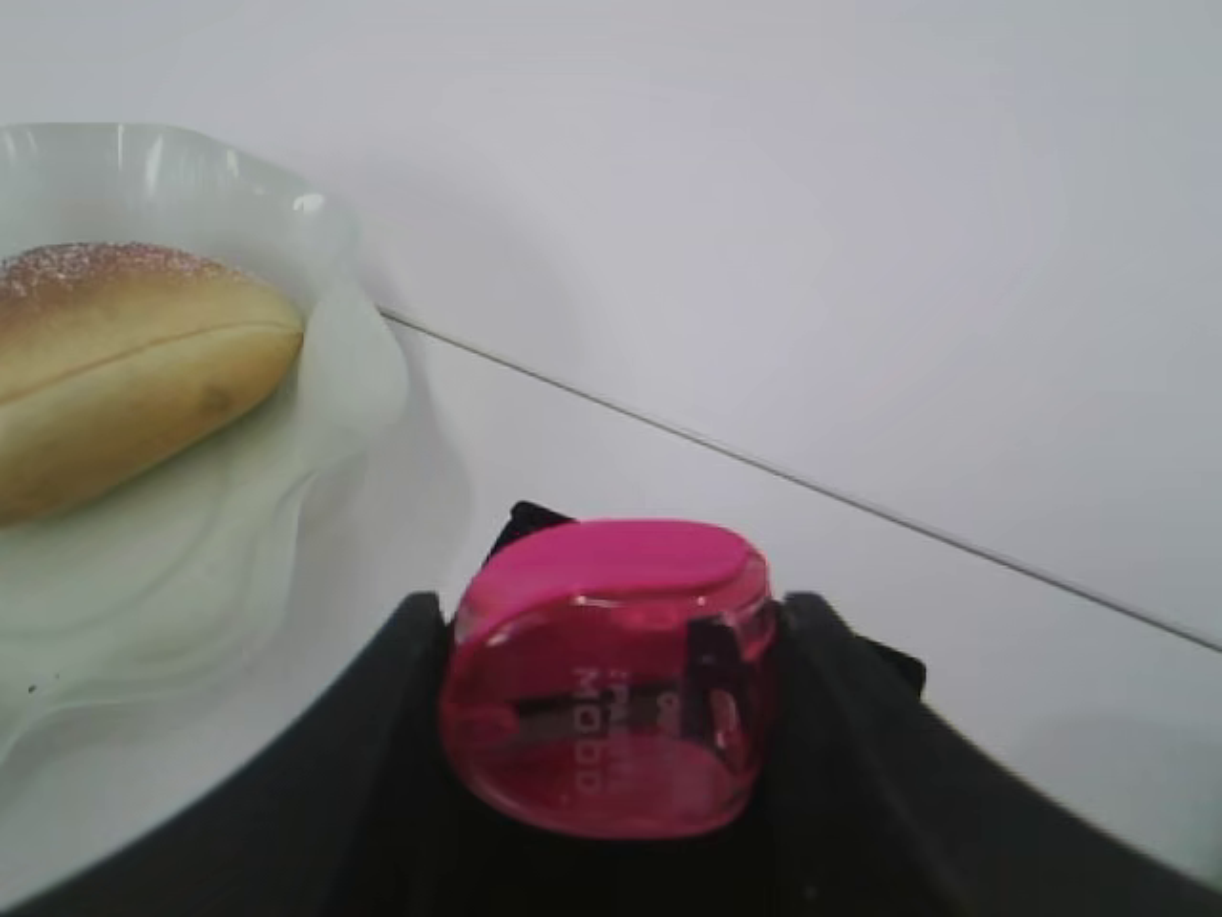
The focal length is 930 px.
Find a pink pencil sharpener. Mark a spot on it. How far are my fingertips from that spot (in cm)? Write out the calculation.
Where the fingertips would meet: pixel (605, 619), depth ~ 12.1 cm
Pink pencil sharpener: pixel (606, 698), depth ~ 10.8 cm
Ahead = object depth - fingertip depth = 10.8 - 12.1 = -1.3 cm
Right of the fingertips ~ 0.0 cm
Down from the fingertips ~ 0.6 cm
Total distance = sqrt(ahead**2 + right**2 + down**2) = sqrt((-1.3)**2 + 0.0**2 + 0.6**2) = 1.4 cm
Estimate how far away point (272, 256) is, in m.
0.30
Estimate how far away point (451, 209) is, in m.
0.35
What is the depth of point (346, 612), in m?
0.27
